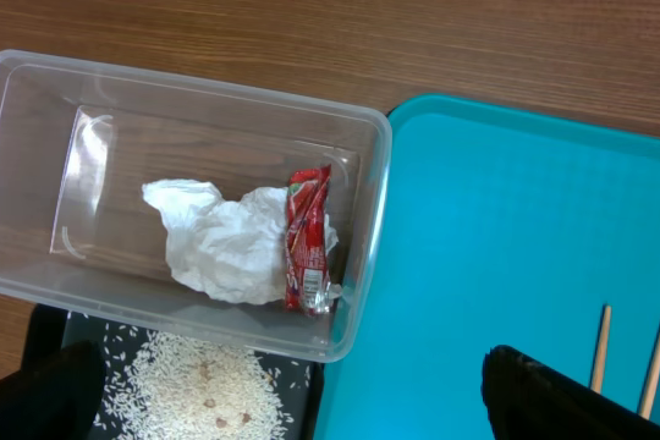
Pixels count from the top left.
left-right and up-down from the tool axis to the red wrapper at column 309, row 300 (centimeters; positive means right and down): (+1.2, +13.8)
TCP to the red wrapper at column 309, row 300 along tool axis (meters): 0.202
